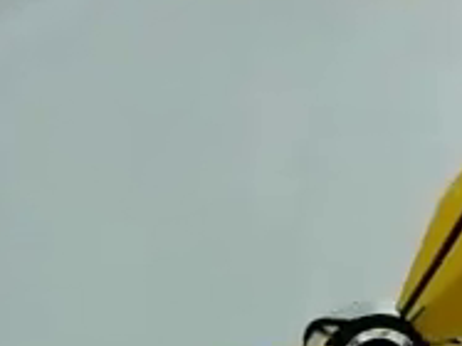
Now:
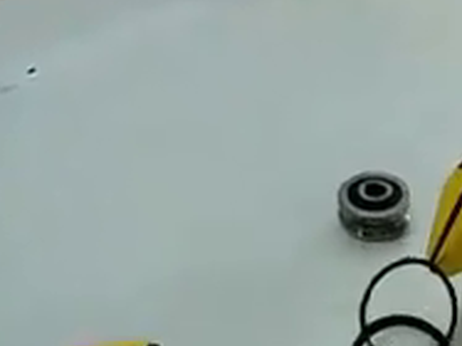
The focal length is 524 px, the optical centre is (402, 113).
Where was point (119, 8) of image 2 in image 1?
[0, 6]
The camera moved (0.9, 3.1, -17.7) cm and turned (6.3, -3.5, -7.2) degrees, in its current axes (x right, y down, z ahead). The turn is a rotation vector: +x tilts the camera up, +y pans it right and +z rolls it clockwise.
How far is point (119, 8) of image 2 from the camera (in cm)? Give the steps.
Same point in image 1: (0, 6)
Lens distortion: too large to triangulate
Estimated depth ≈ 63.6 cm
